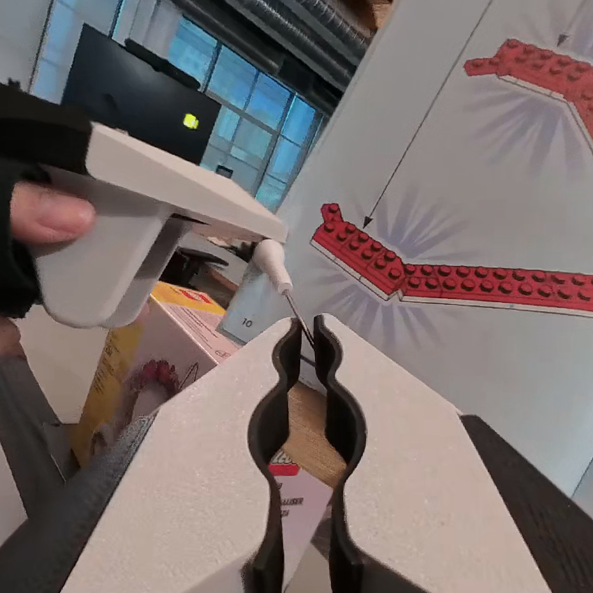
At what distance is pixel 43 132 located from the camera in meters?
0.151

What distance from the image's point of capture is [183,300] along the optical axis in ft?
1.137

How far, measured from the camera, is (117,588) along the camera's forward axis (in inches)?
2.45

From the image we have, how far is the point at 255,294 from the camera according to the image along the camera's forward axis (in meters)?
0.179

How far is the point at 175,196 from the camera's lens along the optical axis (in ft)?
0.531

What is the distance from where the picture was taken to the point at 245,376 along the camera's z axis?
10.6 centimetres

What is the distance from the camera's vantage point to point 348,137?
19.1 centimetres

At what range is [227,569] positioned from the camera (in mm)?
64

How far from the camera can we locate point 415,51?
0.193 metres
